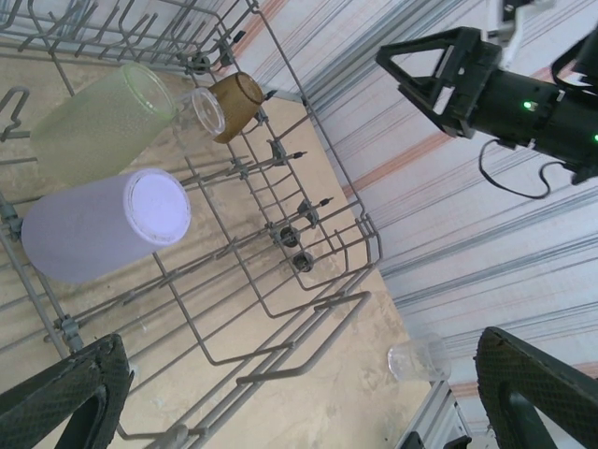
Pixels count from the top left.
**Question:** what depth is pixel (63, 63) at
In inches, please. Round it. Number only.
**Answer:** 18

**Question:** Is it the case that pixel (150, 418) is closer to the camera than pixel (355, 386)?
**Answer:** Yes.

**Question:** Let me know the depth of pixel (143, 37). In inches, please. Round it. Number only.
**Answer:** 20

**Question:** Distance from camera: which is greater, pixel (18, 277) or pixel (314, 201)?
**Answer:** pixel (314, 201)

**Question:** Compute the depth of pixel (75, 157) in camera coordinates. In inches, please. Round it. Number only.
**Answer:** 12

